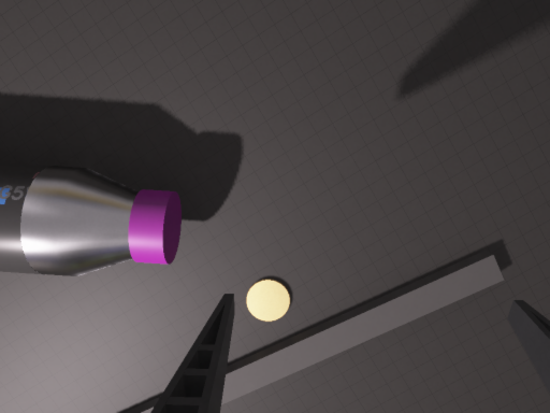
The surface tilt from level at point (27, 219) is 11 deg.
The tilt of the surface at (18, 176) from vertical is 33 deg.
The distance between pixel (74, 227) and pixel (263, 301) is 9.0 cm.
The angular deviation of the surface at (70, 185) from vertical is 36 deg.
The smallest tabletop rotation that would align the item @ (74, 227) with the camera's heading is 90 deg.
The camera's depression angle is 81 deg.
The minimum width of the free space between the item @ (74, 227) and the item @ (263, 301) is 4.0 cm.
